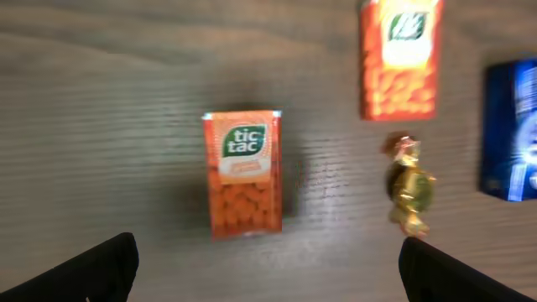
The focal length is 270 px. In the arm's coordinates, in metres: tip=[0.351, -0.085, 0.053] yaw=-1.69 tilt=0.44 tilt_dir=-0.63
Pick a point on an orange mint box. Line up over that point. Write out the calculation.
Orange mint box: at (244, 171)
Where the gripper would land: (249, 214)
Gap right in the image: about -0.002 m
Gap up in the image: about 0.023 m
Image right, in the arm's axes = (cos(yaw), sin(yaw)) = (cos(-1.69), sin(-1.69)) = (-0.119, -0.993)
Image up, in the arm's axes = (-sin(yaw), cos(yaw)) = (0.993, -0.119)
Move = gap right * image right + gap up * image up = -0.002 * (-0.119, -0.993) + 0.023 * (0.993, -0.119) = (0.023, -0.001) m
New position = tip + move = (0.351, -0.085) + (0.023, -0.001) = (0.374, -0.086) m
Length of the move = sqrt(0.023^2 + (-0.001)^2) = 0.023 m
Lined up already (within 0.02 m)? 0.023 >= 0.02, so no
